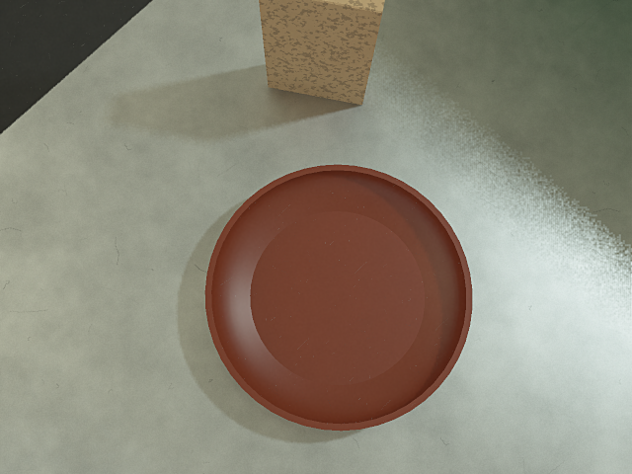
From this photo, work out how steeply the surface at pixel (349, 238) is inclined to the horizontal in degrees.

0°

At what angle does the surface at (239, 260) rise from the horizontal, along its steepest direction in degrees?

30°

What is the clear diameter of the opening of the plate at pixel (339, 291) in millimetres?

182 mm

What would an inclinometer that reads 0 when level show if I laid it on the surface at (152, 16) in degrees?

0°

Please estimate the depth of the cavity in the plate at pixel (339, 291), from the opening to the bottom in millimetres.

22 mm

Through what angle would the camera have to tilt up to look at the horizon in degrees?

76°

